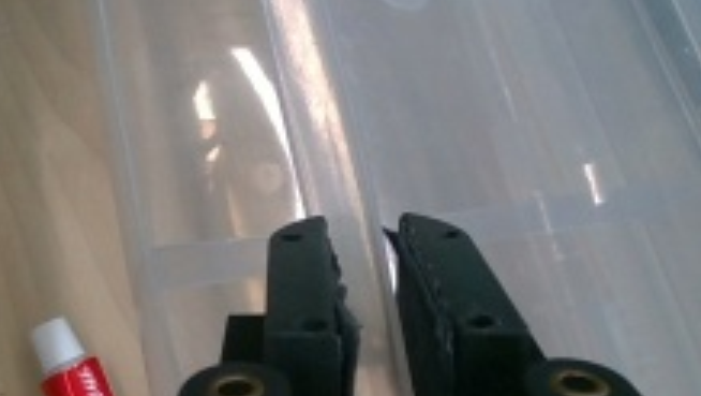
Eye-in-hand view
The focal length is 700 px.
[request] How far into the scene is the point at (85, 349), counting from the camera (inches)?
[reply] 10.0 in.
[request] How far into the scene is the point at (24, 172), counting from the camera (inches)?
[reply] 10.7 in.
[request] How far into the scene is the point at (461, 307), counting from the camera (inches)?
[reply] 3.3 in.
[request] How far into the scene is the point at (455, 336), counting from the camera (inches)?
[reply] 3.1 in.
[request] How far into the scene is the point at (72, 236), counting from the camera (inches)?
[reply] 10.6 in.
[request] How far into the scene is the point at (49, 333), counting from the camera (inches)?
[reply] 9.3 in.
